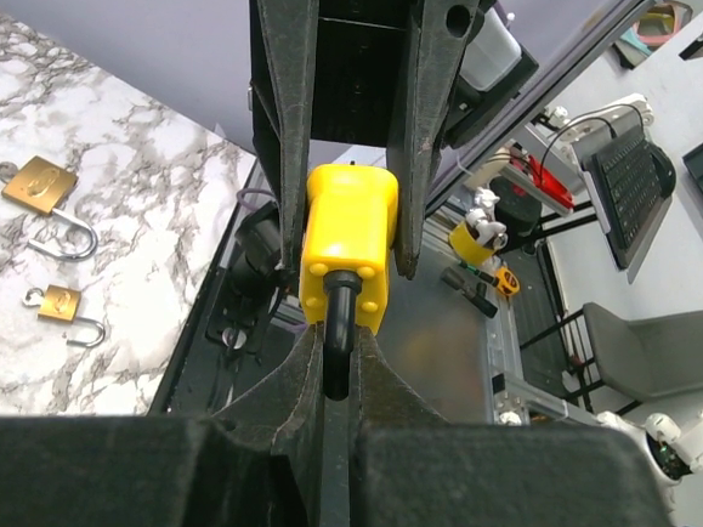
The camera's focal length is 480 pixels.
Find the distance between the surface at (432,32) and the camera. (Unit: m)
about 0.147 m

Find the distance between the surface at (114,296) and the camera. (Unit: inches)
about 21.5 in

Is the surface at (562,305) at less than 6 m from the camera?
yes

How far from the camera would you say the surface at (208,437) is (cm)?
about 3.6 cm

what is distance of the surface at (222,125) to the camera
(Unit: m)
about 0.819 m

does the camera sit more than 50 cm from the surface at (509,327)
yes

